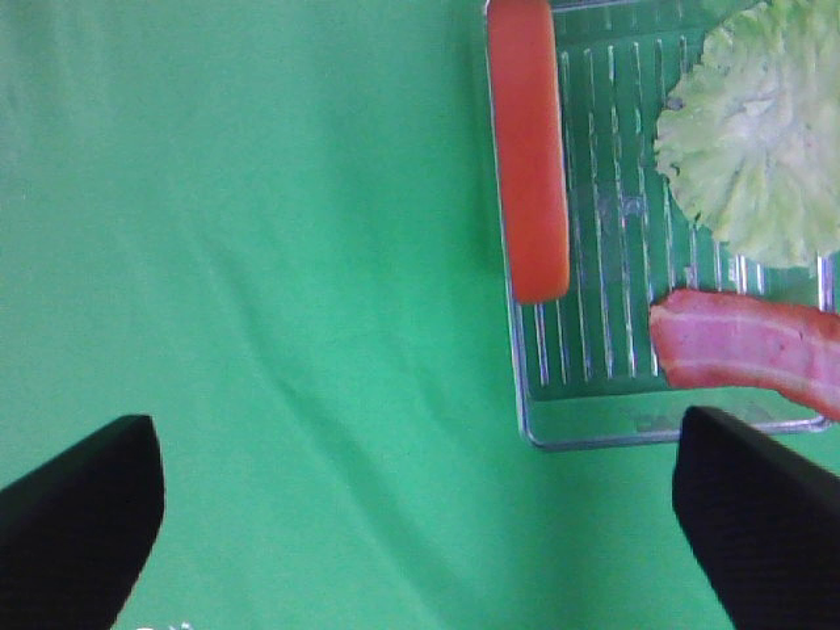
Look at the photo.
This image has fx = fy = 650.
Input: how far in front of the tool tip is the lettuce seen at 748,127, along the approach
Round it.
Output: About 20 centimeters.
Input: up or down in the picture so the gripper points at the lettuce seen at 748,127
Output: Up.
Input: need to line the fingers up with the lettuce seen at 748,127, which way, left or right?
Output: Right.
